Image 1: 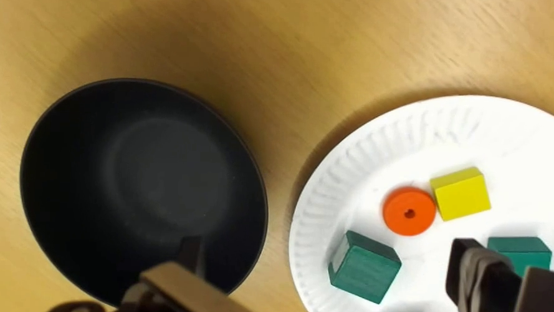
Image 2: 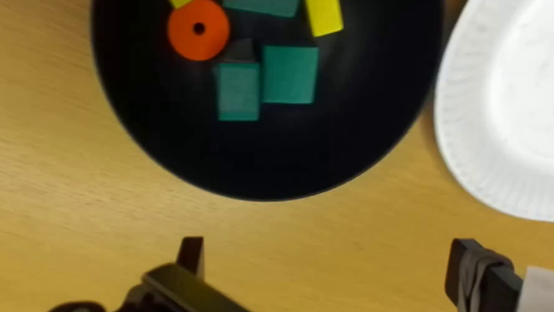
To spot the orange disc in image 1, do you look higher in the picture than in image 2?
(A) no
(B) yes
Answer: (A) no
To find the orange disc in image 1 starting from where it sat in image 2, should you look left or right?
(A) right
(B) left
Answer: (A) right
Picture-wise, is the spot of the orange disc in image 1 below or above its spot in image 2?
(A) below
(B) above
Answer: (A) below
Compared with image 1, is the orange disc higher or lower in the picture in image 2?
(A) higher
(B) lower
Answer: (A) higher
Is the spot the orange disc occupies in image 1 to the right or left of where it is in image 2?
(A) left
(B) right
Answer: (B) right
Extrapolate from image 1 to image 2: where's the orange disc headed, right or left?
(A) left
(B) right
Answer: (A) left
